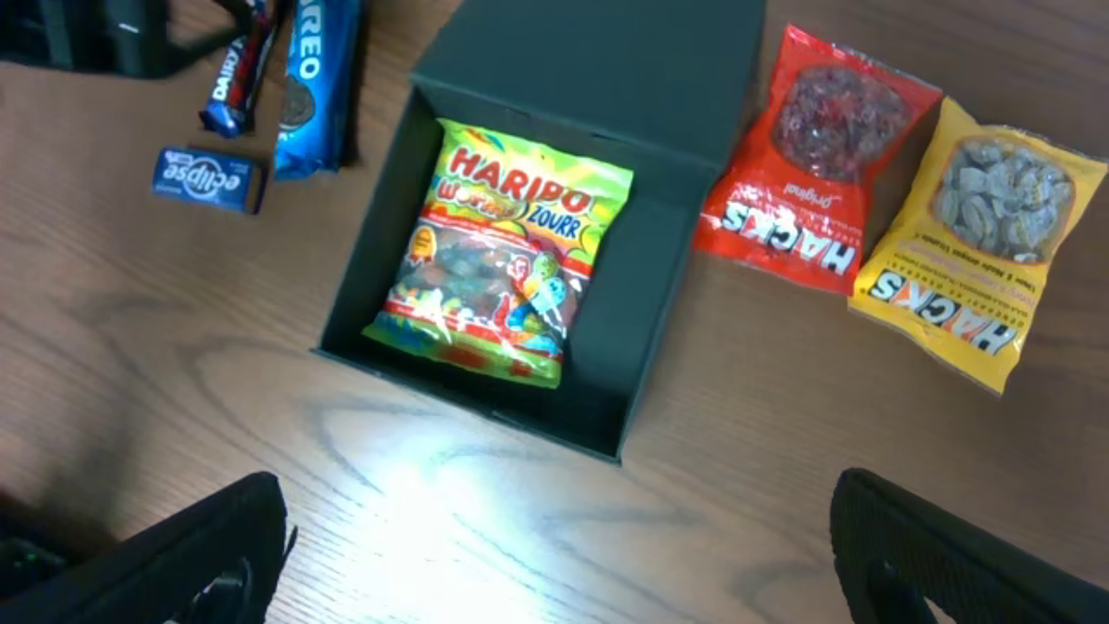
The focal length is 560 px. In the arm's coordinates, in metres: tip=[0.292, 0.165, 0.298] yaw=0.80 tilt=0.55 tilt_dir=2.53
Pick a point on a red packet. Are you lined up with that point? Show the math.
Red packet: at (787, 207)
Spot straight below the gripper: (593, 409)
Gap right in the image ~ 0.130 m
Gap up in the image ~ 0.136 m
Image right, in the arm's axes = (cos(yaw), sin(yaw)) = (cos(0.80), sin(0.80)) = (0.697, 0.717)
Image up, in the arm's axes = (-sin(yaw), cos(yaw)) = (-0.717, 0.697)
Move = gap right * image right + gap up * image up = 0.130 * (0.697, 0.717) + 0.136 * (-0.717, 0.697) = (-0.007, 0.188) m
Goal = tip + move = (0.292, 0.165) + (-0.007, 0.188) = (0.285, 0.353) m
Distance to move = sqrt((-0.007)**2 + 0.188**2) = 0.188 m
Lined up (within 0.02 m)? 0.188 >= 0.02, so no
